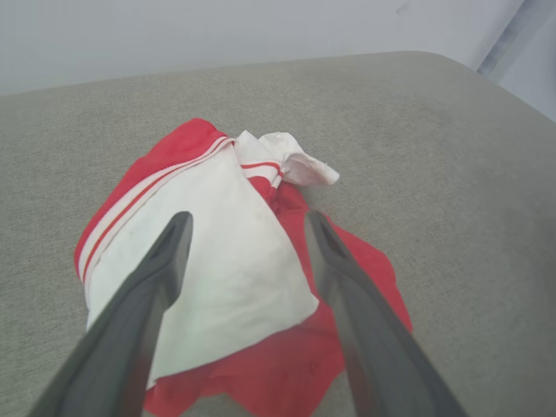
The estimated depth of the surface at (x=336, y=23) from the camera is 64.1cm.
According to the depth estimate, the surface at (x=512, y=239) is 28.0cm from the camera.
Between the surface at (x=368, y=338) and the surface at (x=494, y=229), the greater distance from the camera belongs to the surface at (x=494, y=229).
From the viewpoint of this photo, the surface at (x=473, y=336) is 21.9cm away.
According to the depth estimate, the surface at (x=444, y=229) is 26.6cm from the camera.
